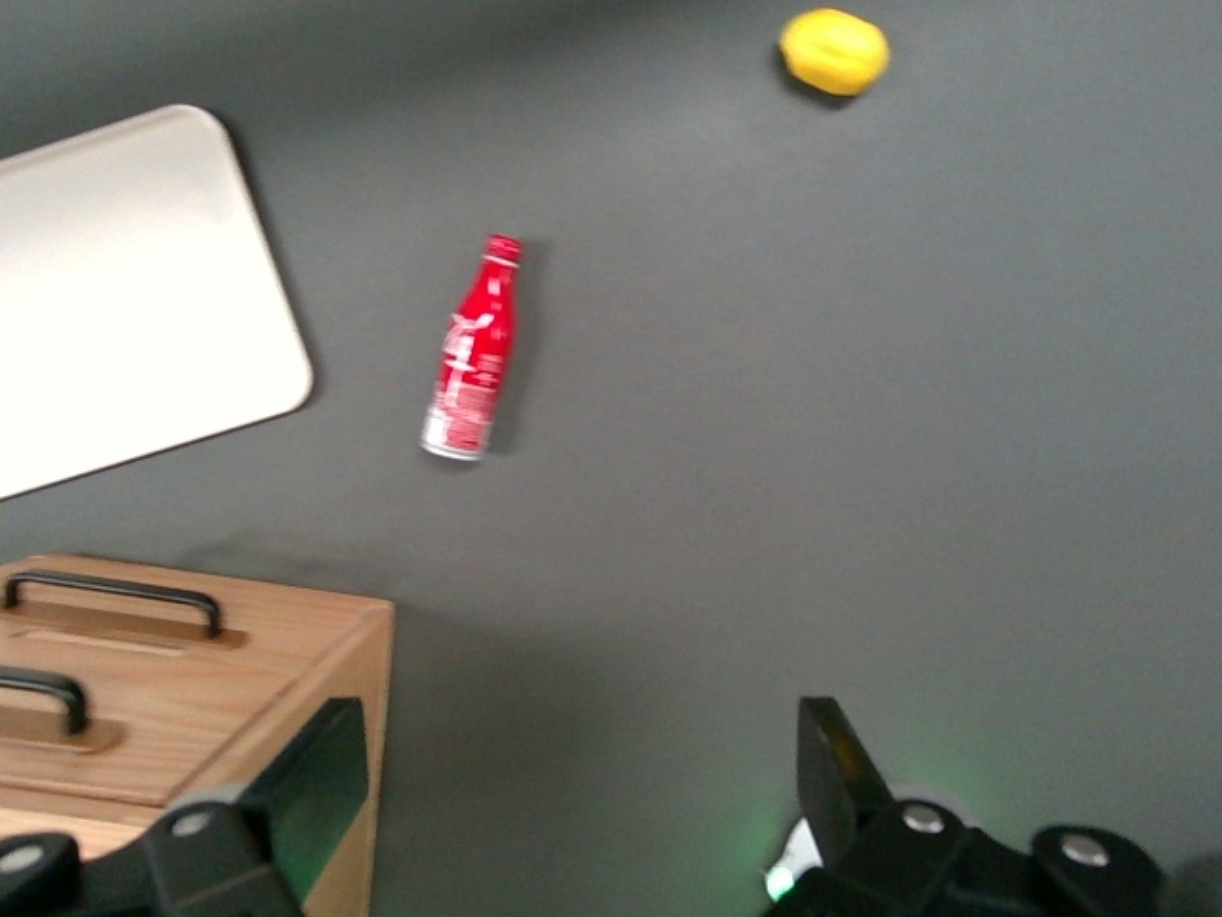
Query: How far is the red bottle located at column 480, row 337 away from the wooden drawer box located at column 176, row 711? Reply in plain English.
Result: The segment joining the red bottle located at column 480, row 337 and the wooden drawer box located at column 176, row 711 has a length of 33.6 cm.
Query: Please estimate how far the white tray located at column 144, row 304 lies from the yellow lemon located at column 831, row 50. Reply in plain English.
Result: The distance separating the white tray located at column 144, row 304 and the yellow lemon located at column 831, row 50 is roughly 61.5 cm.
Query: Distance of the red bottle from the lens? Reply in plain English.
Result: The camera depth at the red bottle is 59.9 cm.
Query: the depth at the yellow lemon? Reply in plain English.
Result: The yellow lemon has a depth from the camera of 56.3 cm.
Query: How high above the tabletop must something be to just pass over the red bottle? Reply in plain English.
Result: The top of the red bottle is 4.9 cm above the tabletop.
